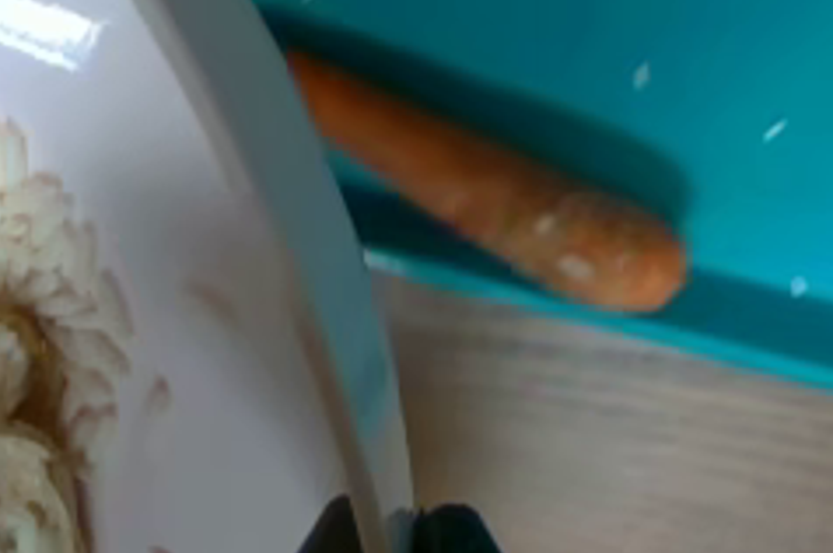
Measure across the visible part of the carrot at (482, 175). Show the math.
Actual size ≈ 2.1 cm
Opposite edges: (458, 229), (496, 146)
Apparent size = √((496 - 458)² + (229 - 146)²) = 91 px
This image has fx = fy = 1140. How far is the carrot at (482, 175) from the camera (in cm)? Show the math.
Distance = focal length · actual size / apparent size = 1140 · 2.1 / 91 = 26.3 cm
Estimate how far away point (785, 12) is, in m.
0.257
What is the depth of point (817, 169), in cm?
26.9
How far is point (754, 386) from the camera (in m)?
0.297
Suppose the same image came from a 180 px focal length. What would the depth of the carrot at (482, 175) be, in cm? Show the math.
Distance = focal length · actual size / apparent size = 180 · 2.1 / 91 = 4.2 cm
